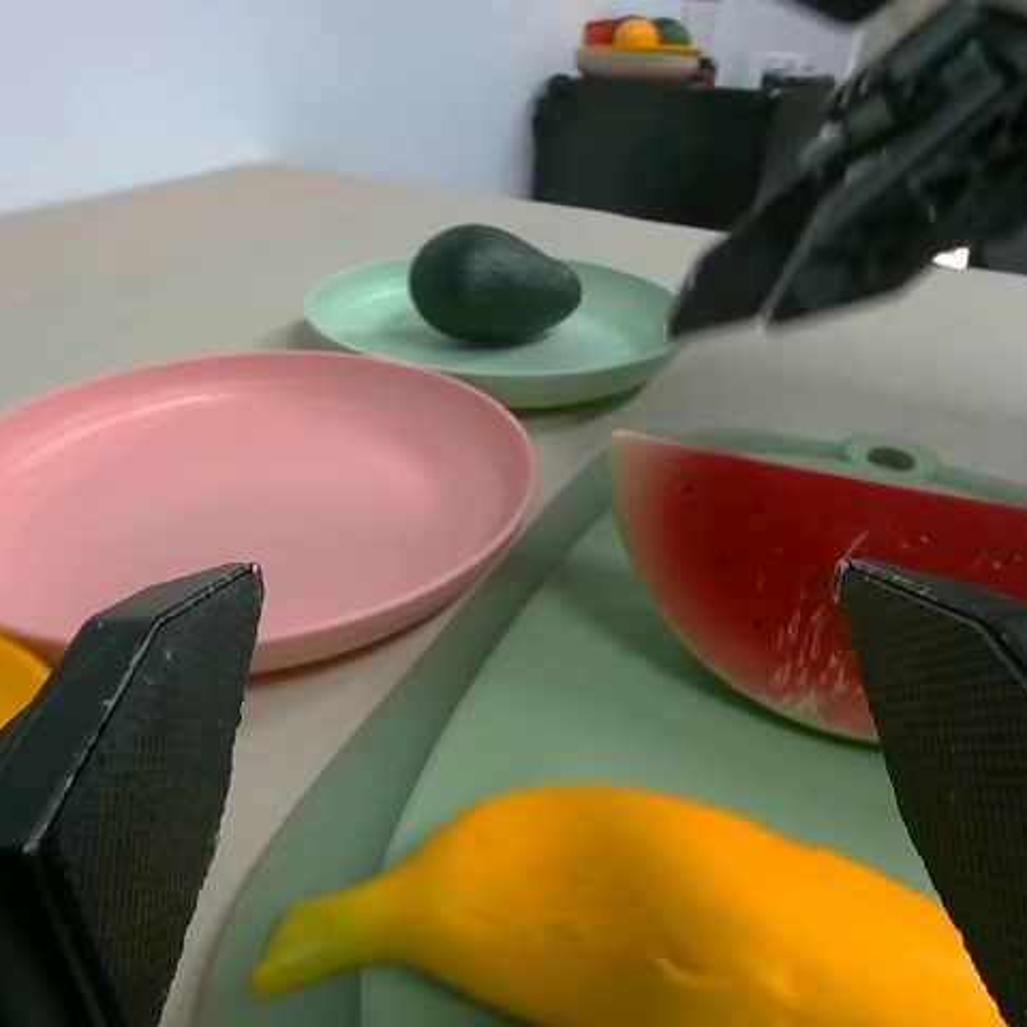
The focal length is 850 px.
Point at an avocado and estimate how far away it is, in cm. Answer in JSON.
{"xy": [493, 283], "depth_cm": 37.1}
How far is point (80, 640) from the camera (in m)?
0.07
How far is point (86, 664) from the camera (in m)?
0.07
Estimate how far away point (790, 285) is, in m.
0.20
